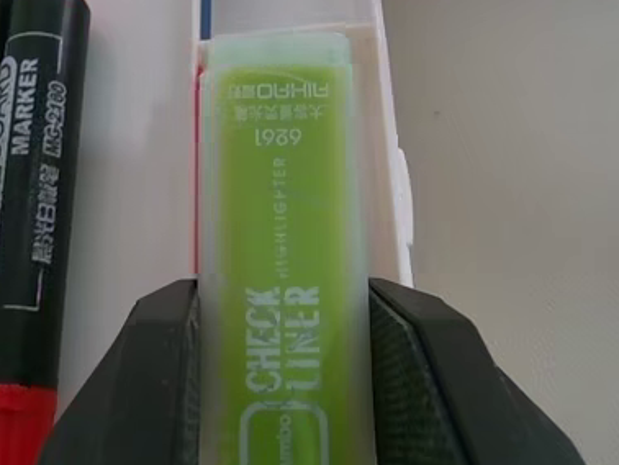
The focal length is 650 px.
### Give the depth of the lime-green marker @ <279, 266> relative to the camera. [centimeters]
Approximately 9.0 cm.

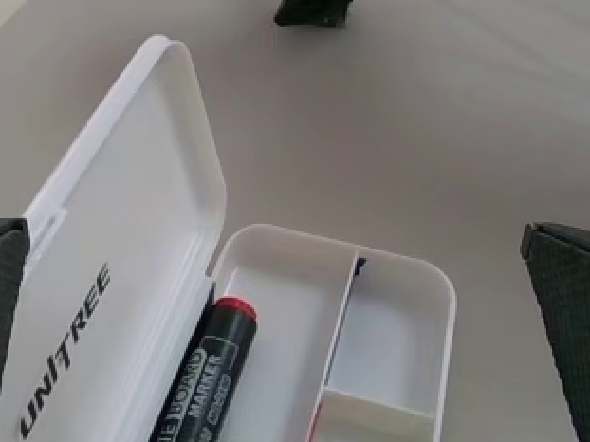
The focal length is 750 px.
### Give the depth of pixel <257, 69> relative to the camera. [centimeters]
Approximately 33.6 cm.

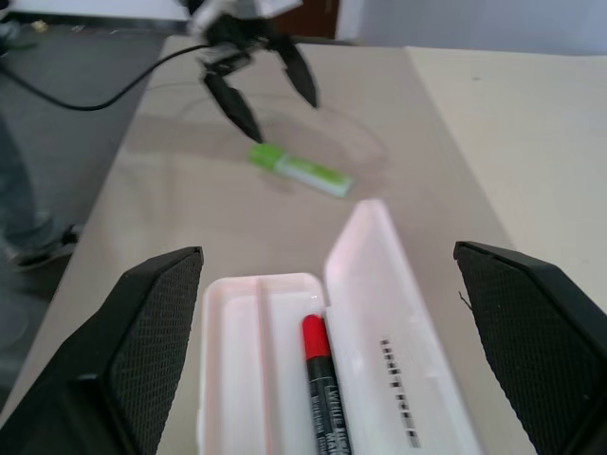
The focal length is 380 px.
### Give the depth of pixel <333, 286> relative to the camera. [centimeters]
Approximately 26.0 cm.

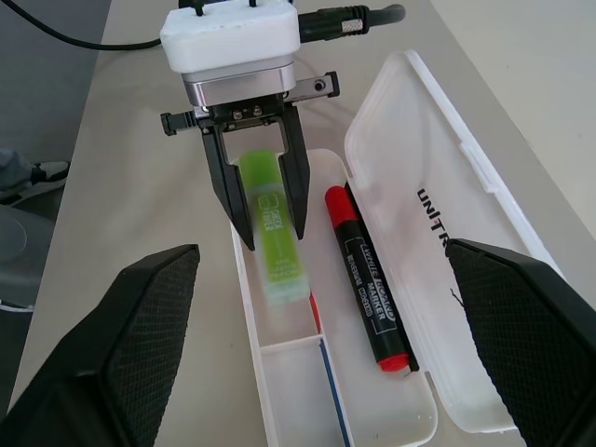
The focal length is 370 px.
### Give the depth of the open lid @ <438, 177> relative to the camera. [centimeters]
Approximately 18.2 cm.

